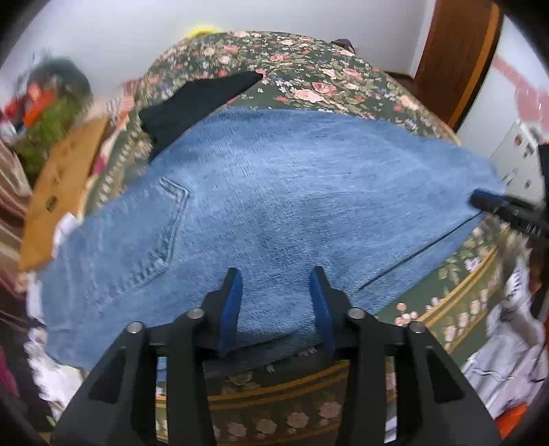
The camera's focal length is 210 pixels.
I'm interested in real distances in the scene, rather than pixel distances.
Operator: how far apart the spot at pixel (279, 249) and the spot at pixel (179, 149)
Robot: about 0.158 metres
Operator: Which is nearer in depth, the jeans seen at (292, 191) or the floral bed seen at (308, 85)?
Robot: the jeans
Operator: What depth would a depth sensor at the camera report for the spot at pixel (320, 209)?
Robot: about 0.149 metres
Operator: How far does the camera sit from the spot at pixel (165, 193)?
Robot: about 0.168 metres
